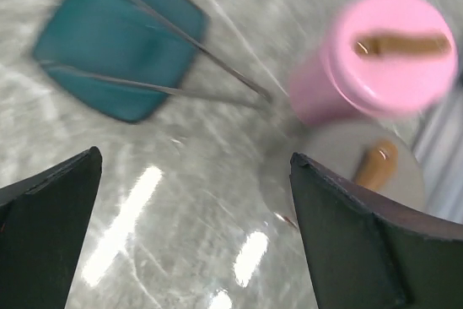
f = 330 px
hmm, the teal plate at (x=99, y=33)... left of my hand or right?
I'm going with left.
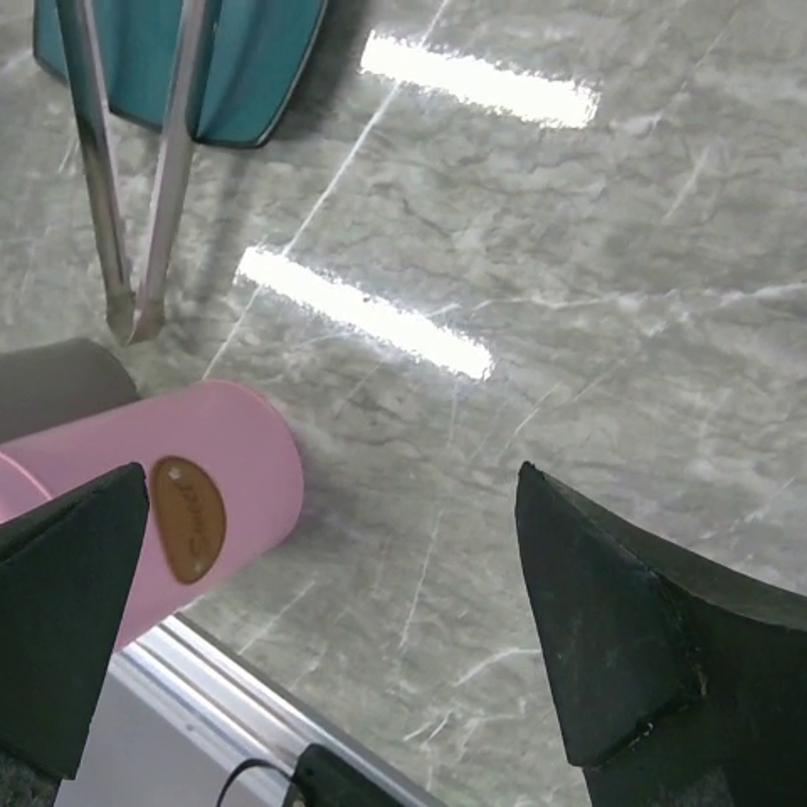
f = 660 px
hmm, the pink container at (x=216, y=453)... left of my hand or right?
I'm going with left.
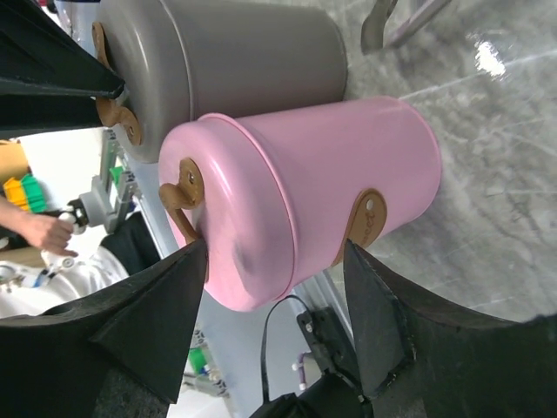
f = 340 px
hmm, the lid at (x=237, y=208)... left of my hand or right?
I'm going with left.
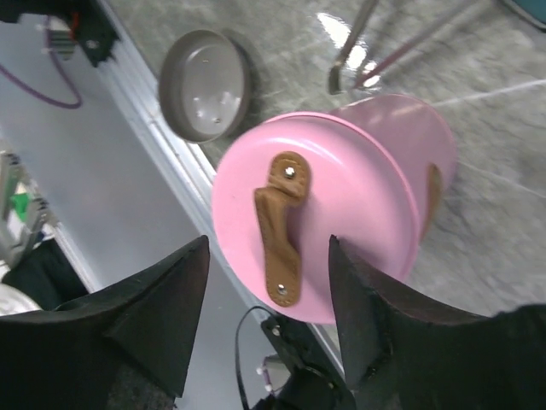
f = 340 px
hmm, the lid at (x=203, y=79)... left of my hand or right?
I'm going with left.
